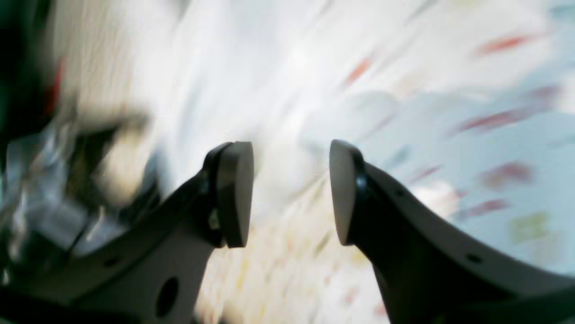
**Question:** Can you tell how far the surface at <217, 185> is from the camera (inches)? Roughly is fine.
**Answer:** 3 in, roughly.

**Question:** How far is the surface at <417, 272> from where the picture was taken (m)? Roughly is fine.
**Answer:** Around 0.06 m.

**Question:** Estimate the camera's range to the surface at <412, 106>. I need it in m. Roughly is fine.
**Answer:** Somewhere near 0.14 m.

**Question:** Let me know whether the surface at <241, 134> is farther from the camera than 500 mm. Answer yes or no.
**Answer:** No

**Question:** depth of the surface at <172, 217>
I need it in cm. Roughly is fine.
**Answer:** Roughly 7 cm from the viewpoint.

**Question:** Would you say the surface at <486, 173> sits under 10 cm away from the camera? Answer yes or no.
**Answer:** No

